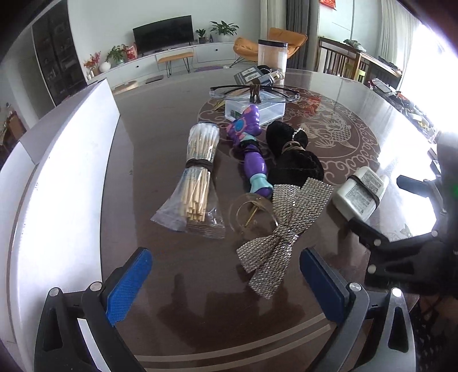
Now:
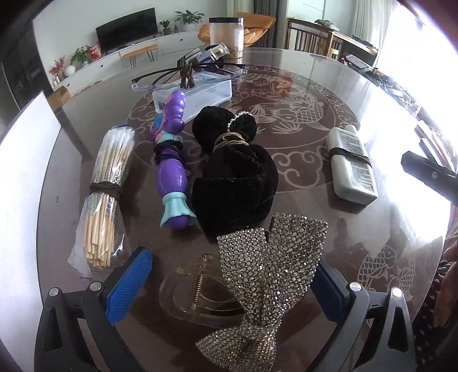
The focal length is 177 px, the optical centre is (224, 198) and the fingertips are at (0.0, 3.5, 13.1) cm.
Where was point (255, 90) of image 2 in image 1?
[299, 111]
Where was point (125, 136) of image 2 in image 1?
[214, 131]
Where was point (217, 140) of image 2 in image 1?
[285, 145]
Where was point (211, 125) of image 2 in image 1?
[279, 135]
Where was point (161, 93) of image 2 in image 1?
[236, 104]
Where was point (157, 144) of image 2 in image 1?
[241, 141]
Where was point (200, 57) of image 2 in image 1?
[262, 79]
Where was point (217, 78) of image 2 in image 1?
[276, 98]
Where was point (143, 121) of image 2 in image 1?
[214, 123]
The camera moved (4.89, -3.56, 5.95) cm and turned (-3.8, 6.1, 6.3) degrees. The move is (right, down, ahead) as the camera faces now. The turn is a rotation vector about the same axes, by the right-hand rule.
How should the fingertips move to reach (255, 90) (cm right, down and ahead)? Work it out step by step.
In image 1: (299, 111)
Lens distortion: too large to triangulate
Depth ≈ 23.2 cm
Right of the camera ≈ 4.7 cm
Down from the camera ≈ -16.6 cm
Offset = (right, down, depth) − fingertips = (4.7, -16.6, 23.2) − (0.0, 3.5, 13.1) = (4.7, -20.1, 10.1) cm
Between the fingers? no
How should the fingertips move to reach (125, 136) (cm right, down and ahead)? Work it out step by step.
In image 1: (214, 131)
Lens distortion: too large to triangulate
Depth ≈ 13.7 cm
Right of the camera ≈ -9.2 cm
Down from the camera ≈ -5.7 cm
Offset = (right, down, depth) − fingertips = (-9.2, -5.7, 13.7) − (0.0, 3.5, 13.1) = (-9.2, -9.2, 0.6) cm
Between the fingers? no
